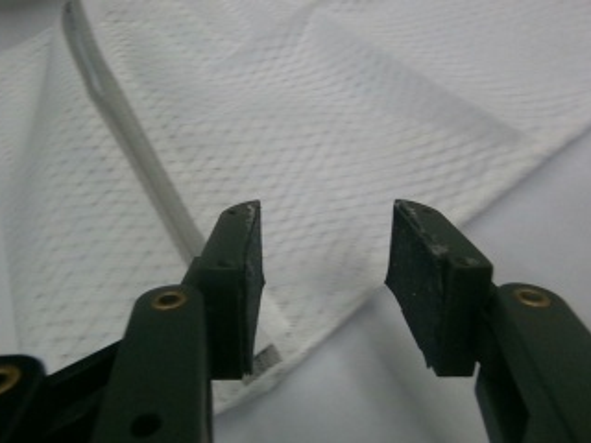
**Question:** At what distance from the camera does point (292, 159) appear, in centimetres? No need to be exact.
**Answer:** The camera is 18 cm from point (292, 159).

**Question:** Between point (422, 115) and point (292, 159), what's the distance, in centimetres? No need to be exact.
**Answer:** 6 cm or so.

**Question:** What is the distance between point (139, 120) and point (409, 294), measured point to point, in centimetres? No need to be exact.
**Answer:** It's about 16 cm.

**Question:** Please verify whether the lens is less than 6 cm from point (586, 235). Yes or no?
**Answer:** no

